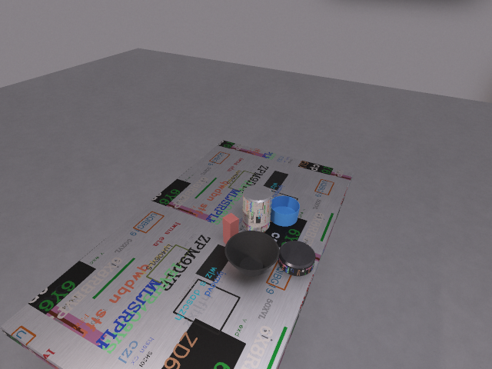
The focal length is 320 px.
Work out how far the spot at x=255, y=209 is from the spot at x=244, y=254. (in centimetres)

11 centimetres

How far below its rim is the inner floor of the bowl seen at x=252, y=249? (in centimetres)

5 centimetres

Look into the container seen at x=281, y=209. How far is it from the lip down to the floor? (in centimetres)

4 centimetres

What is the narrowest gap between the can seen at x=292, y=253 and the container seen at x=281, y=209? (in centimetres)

8 centimetres

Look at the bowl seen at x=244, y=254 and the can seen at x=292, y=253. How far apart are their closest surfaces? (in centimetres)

2 centimetres

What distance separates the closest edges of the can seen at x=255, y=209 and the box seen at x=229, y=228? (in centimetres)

4 centimetres

